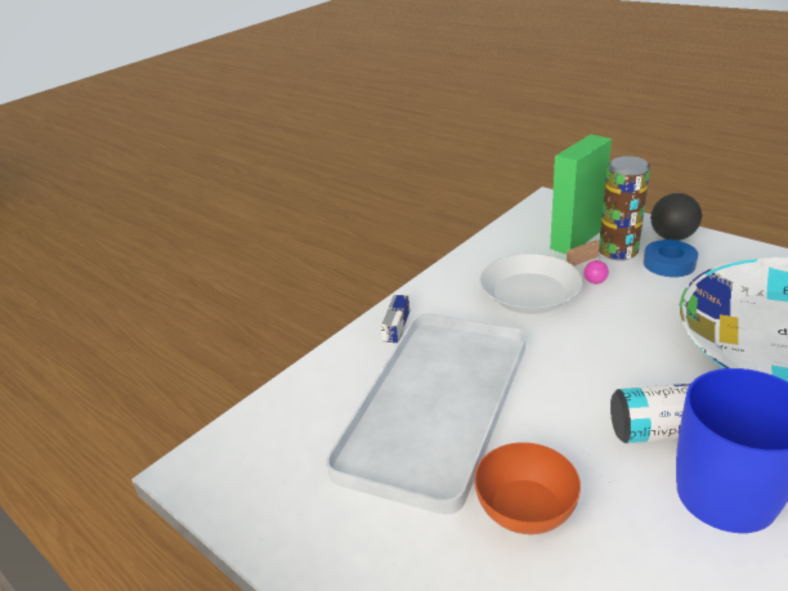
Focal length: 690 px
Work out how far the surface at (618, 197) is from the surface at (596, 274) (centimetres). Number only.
10.6
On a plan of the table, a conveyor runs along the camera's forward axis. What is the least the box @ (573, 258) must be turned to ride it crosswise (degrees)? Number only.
28
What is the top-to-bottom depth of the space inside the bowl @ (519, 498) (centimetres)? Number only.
3.3
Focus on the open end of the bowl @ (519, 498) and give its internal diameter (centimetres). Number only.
8.8
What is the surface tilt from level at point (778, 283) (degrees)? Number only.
27
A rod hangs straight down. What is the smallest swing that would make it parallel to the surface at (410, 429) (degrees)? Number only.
90
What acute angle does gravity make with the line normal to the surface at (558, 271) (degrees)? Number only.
49
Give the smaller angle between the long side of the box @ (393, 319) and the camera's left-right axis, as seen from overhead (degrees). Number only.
76
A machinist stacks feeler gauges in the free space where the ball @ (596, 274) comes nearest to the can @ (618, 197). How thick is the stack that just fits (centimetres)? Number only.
4.4
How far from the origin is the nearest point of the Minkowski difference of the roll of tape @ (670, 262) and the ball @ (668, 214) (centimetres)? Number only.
0.9
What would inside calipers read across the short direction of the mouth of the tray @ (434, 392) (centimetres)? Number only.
13.6
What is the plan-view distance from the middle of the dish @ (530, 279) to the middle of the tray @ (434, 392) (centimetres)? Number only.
24.2
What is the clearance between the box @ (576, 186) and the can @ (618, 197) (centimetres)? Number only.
2.2
